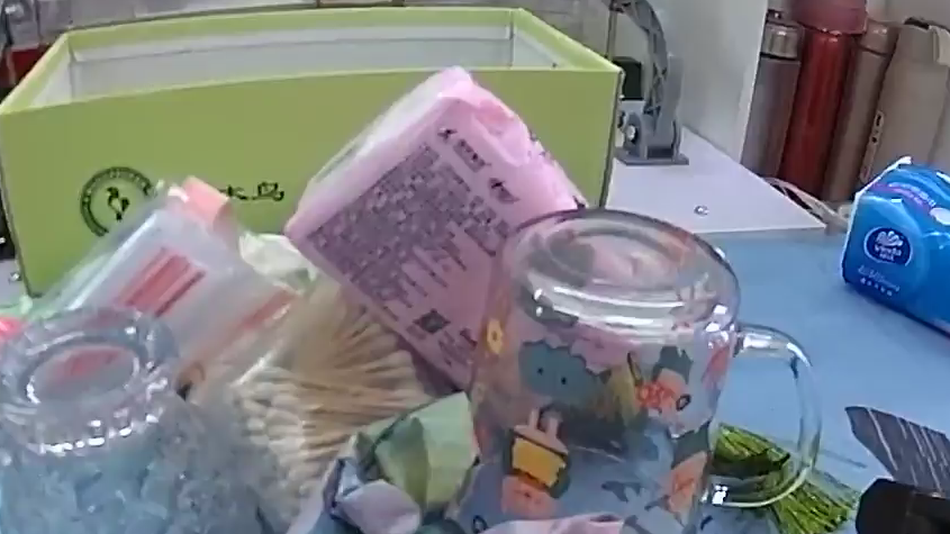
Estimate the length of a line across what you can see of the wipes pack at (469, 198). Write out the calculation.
Physical size ≈ 7.4 cm
Edges: (365, 306), (531, 135)
Size in pixels = √((531 - 365)² + (306 - 135)²) = 238 px
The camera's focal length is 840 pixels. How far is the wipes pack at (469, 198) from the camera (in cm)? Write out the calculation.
Depth = focal length · physical size / size in pixels = 840 · 7.4 / 238 = 26.1 cm
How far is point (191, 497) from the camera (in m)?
0.212
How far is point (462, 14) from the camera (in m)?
0.472
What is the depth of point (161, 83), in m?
0.443
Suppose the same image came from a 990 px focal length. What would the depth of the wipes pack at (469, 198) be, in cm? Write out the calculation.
Depth = focal length · physical size / size in pixels = 990 · 7.4 / 238 = 30.8 cm
